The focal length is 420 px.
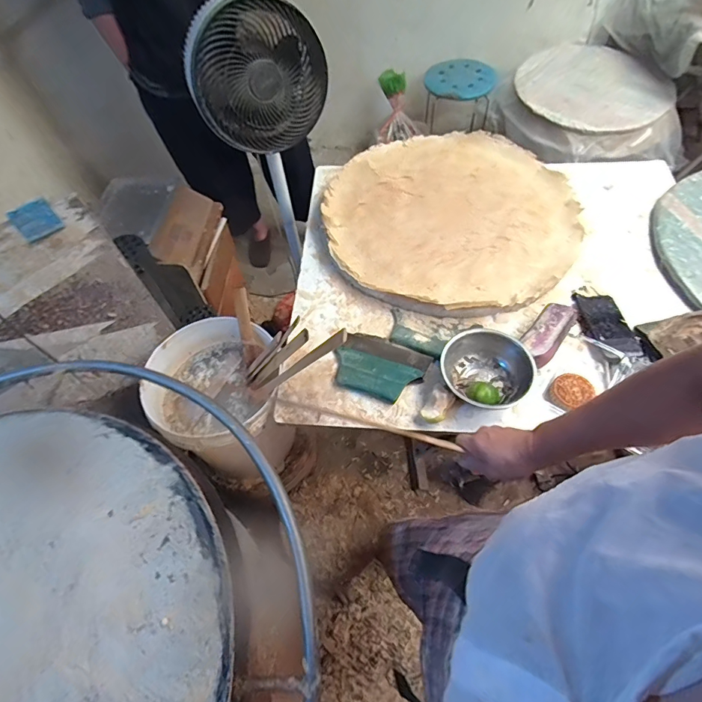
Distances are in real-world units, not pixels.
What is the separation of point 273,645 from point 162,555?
12.62 inches

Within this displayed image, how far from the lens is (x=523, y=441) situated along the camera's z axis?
0.539 metres

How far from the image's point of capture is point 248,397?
3.058ft

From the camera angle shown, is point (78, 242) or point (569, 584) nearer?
point (569, 584)

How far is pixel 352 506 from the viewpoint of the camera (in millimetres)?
1125

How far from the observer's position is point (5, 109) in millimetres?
1181

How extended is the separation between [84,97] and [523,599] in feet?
6.101

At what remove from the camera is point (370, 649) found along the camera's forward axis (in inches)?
45.38

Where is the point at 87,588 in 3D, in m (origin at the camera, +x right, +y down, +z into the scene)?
(-0.311, 0.280, 0.493)

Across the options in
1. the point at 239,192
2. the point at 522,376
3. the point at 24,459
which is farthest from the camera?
the point at 239,192

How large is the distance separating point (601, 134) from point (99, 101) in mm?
1830

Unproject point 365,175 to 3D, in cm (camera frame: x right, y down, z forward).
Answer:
(3.9, -46.7, 111.4)

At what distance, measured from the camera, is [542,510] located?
0.280 meters

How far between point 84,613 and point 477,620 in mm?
456

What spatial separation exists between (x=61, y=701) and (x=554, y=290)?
1032mm

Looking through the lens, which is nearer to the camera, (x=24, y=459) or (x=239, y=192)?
(x=24, y=459)

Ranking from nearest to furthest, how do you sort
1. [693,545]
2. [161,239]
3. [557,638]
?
[693,545] < [557,638] < [161,239]

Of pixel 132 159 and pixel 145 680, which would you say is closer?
pixel 145 680

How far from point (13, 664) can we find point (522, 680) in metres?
0.537

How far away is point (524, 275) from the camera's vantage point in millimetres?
924

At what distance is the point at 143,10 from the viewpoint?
1.141 metres

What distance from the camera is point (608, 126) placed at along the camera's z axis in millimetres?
1590

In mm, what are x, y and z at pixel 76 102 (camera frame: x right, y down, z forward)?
(-940, -853, 1435)
